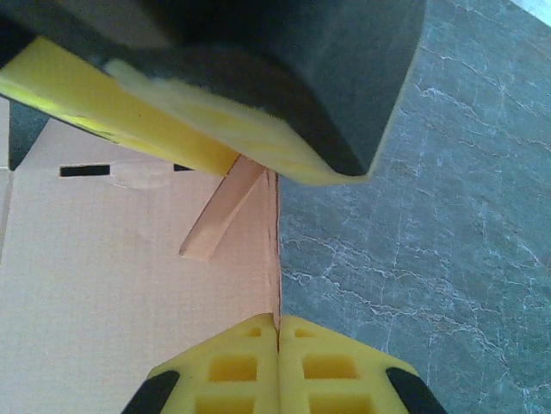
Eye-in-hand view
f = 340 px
1. From this vantage point, how far off is the spot at pixel 109,354 (meters)?
0.119
2. I want to know how far the spot at pixel 145,292 is from the camera. (Unit: meters)
0.124
3. How far apart, point to point, are the spot at pixel 441,141 and the spot at pixel 491,264 (meters)?
0.080
4. Find the distance between the spot at pixel 57,285 and the camera. (Unit: meters)
0.123
5. By how much does the camera's distance to the spot at pixel 537,308 exceed its distance to the spot at pixel 5,150 (meters)?
0.051
